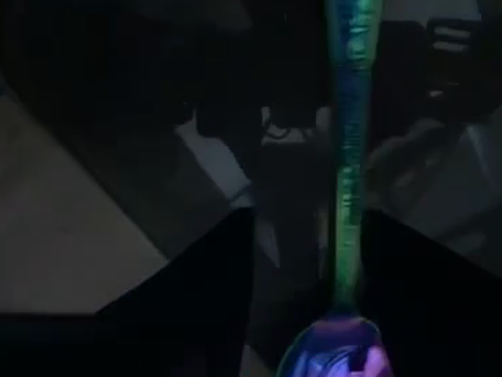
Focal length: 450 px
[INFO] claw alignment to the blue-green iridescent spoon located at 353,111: Right: 9 millimetres, then up: 29 millimetres
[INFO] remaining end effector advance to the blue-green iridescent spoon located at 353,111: 8 millimetres
